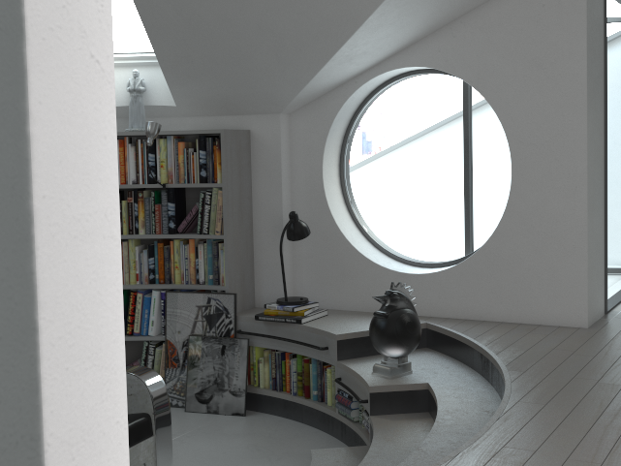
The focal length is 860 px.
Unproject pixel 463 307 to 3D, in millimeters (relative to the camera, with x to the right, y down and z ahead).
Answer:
(1066, 520, 5934)

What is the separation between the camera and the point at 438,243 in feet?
85.8

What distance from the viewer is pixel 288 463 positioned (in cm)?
525

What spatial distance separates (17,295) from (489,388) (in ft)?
13.2

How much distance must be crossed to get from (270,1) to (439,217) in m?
21.4

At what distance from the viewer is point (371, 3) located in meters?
4.98

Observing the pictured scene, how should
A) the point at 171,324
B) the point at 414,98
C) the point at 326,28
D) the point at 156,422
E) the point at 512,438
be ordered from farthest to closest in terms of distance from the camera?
the point at 414,98, the point at 171,324, the point at 326,28, the point at 156,422, the point at 512,438

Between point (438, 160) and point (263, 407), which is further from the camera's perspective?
point (438, 160)

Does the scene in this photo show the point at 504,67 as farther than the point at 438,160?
No

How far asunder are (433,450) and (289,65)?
2.96m

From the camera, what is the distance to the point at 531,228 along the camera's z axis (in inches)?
222

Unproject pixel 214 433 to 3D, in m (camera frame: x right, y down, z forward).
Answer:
(-0.64, 1.35, 5.88)

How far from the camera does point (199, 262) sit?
6.51m

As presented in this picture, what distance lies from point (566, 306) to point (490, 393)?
1164 mm

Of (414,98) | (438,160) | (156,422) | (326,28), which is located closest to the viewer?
(156,422)

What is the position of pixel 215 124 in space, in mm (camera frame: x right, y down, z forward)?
(-729, -839, 6689)

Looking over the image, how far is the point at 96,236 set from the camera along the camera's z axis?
1257mm

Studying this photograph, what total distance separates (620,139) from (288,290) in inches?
969

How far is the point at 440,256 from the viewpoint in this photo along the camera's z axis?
85.8ft

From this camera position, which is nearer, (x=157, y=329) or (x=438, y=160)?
(x=157, y=329)

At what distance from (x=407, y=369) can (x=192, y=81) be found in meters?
2.66

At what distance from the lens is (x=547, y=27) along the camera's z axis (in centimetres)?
545

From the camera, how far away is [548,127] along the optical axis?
18.1 feet
